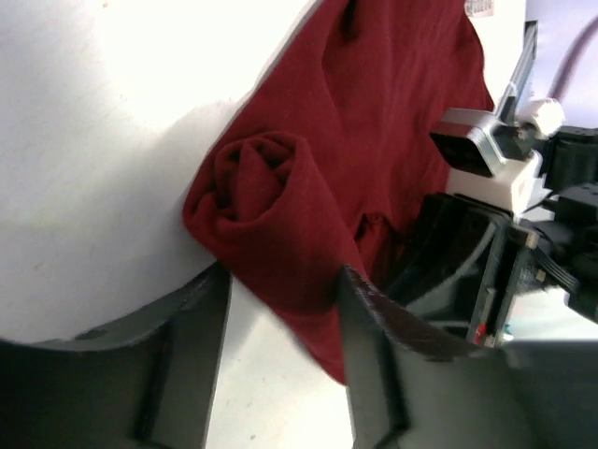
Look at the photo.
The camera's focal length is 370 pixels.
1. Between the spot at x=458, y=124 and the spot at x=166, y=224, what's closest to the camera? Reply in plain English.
The spot at x=166, y=224 is closer to the camera.
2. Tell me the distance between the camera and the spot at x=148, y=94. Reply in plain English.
Looks like 0.118 metres.
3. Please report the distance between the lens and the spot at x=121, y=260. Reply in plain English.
Depth: 0.122 metres.
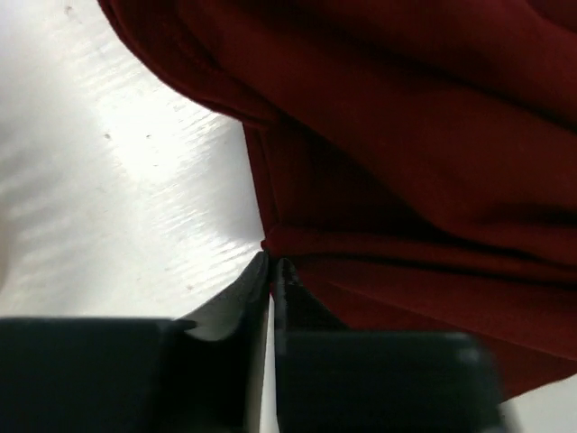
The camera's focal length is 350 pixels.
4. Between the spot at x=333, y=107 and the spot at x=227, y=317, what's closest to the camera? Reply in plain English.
The spot at x=227, y=317 is closer to the camera.
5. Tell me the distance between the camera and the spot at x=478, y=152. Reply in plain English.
Looks like 0.130 metres.
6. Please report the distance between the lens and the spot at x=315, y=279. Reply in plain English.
Depth: 0.163 metres.
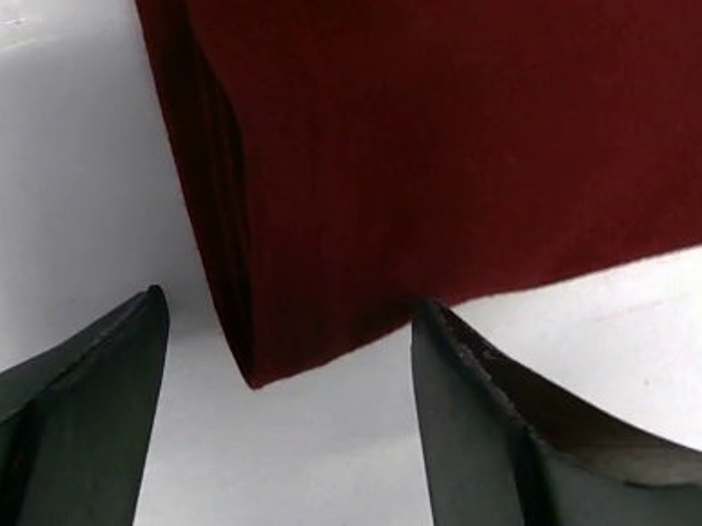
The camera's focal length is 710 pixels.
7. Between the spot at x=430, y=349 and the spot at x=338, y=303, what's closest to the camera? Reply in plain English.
The spot at x=430, y=349 is closer to the camera.
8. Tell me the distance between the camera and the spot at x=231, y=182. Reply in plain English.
Looks like 0.137 metres.
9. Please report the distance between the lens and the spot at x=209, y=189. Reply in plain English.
Depth: 0.139 metres.
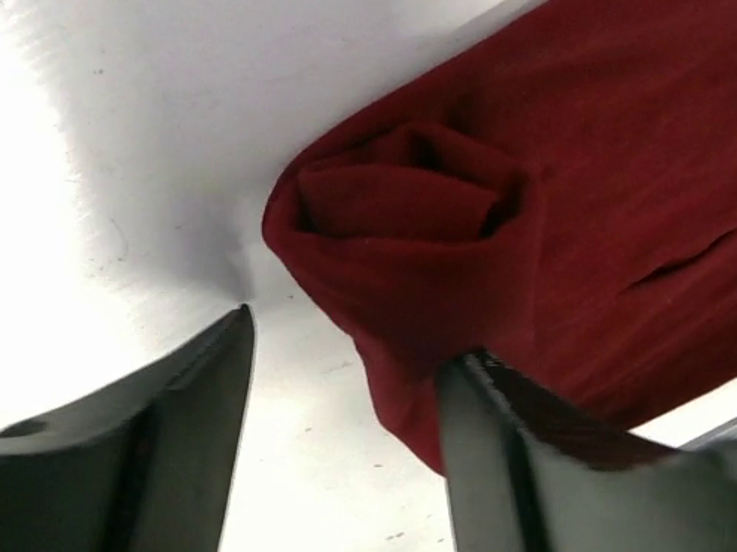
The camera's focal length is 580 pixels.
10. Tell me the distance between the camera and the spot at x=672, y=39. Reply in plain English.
Looks like 0.132 metres.
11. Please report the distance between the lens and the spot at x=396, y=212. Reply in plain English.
Depth: 0.130 metres.
